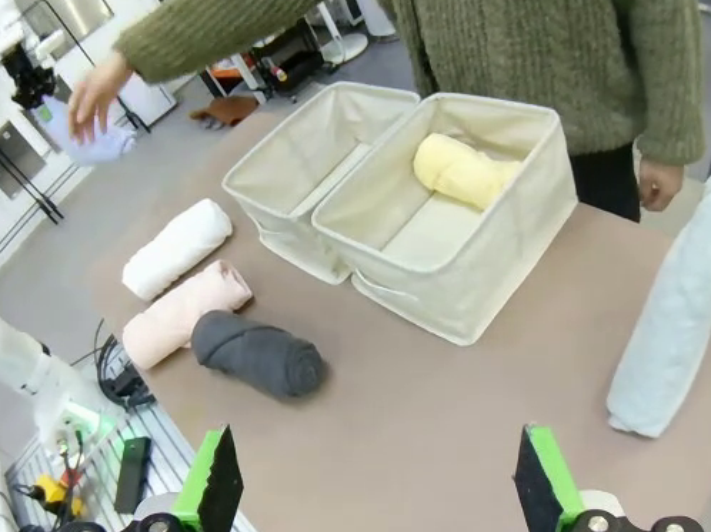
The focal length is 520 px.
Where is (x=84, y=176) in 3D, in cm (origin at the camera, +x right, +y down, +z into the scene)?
(-233.0, -80.3, 401.2)

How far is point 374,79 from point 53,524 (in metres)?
2.884

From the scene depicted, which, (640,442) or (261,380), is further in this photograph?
(261,380)

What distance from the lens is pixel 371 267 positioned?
0.590 meters

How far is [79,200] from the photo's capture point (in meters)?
3.738

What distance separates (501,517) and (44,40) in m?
1.057

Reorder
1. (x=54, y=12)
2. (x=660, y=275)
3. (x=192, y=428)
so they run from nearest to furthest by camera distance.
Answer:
(x=660, y=275) < (x=192, y=428) < (x=54, y=12)

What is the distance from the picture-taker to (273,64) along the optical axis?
318.5cm

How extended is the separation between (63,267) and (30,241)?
3.108 ft

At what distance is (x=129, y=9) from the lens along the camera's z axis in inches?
148.22

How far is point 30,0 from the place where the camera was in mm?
3174

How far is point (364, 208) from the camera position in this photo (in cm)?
70.2

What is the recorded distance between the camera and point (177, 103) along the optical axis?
410.1cm

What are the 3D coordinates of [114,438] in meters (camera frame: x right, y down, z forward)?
(-0.489, 0.342, 0.928)

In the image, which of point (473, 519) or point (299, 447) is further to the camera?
point (299, 447)

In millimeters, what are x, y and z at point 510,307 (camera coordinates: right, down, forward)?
(189, 49, 612)

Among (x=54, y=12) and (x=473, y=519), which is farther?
(x=54, y=12)

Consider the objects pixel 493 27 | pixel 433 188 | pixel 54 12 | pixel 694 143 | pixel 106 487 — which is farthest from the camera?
pixel 54 12

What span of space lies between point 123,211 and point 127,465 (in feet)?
8.921

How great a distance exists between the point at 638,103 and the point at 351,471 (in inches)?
24.58

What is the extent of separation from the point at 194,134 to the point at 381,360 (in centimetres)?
328.7

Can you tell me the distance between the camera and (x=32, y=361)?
851mm

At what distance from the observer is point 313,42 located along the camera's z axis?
325.7cm
